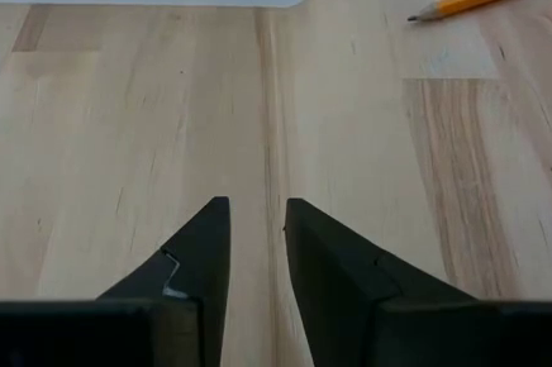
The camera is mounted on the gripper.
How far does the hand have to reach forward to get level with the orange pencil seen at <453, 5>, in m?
Around 0.109 m.
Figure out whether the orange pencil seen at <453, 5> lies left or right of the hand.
Right.
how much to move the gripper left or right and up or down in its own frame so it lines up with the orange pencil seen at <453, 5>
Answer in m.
Right 0.101 m and up 0.051 m.
